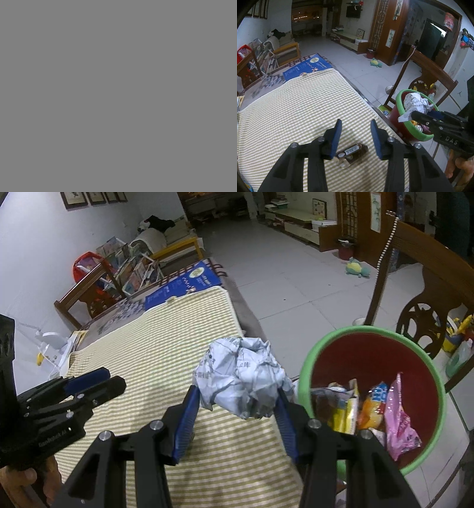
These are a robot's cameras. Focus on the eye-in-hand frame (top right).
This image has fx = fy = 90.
[INFO] the striped cloth at [295, 106] distance to camera: 29 centimeters
[INFO] the spot at [380, 141] distance to camera: 8 centimeters
[INFO] the spot at [365, 68] distance to camera: 195 centimeters
[INFO] the spot at [342, 27] distance to camera: 287 centimeters
[INFO] the spot at [346, 121] distance to camera: 29 centimeters
